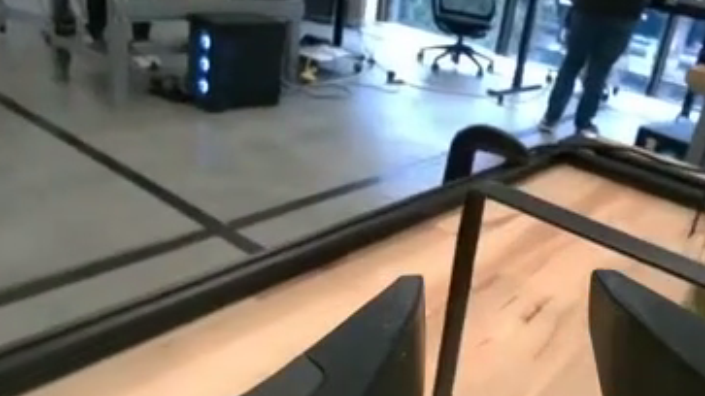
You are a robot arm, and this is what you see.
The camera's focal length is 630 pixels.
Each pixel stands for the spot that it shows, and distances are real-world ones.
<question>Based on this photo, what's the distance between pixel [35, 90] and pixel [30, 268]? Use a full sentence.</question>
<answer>The actual distance between pixel [35, 90] and pixel [30, 268] is close to 1674 millimeters.</answer>
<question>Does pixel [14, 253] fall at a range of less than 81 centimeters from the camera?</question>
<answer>Nope.</answer>
